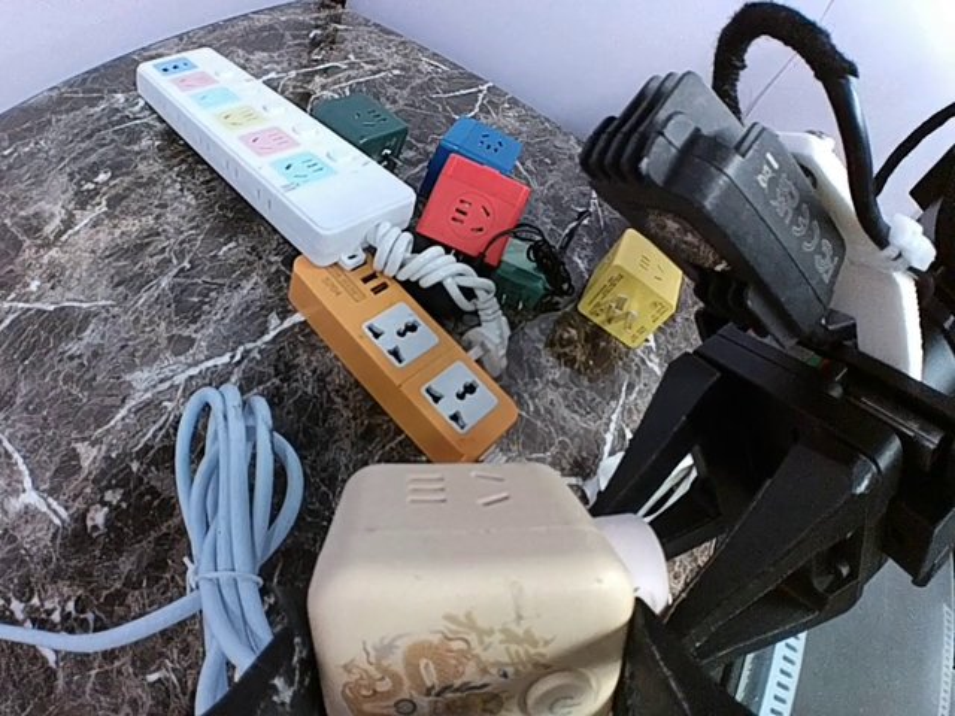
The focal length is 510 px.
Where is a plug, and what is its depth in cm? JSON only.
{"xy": [439, 396], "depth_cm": 28.0}
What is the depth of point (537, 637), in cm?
7.6
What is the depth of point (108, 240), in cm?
28.0
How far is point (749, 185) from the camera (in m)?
0.068
